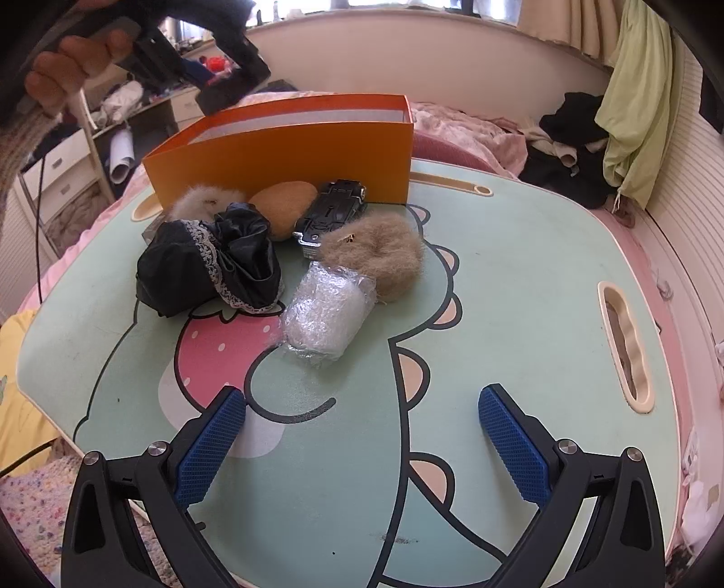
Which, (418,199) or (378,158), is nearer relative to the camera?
(378,158)

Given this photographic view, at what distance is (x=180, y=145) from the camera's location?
0.705 feet

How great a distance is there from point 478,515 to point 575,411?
0.07 metres

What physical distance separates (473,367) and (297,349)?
82 millimetres

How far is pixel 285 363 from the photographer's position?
127mm

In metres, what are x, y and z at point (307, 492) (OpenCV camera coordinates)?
(-0.021, 0.072, 0.091)

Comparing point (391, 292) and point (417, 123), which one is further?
point (417, 123)

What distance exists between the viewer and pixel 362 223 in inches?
5.61

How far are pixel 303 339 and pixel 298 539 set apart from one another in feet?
0.27

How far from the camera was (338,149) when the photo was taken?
0.17 meters

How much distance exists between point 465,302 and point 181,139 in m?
0.32

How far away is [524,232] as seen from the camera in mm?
191

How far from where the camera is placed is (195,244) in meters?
0.12

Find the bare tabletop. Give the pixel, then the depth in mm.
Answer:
[520, 271], 165 mm

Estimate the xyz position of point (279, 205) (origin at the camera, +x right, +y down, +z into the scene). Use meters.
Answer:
(-0.051, -0.064, 0.160)

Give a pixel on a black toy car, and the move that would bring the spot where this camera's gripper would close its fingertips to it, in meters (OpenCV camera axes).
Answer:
[332,210], offset (-0.019, -0.097, 0.035)

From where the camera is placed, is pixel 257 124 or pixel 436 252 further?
pixel 257 124

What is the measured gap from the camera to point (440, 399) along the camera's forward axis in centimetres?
11.5

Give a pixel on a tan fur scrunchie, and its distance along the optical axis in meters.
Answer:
(380,258), 0.132 meters

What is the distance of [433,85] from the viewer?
0.98 meters

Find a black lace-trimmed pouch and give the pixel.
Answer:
(203, 271)
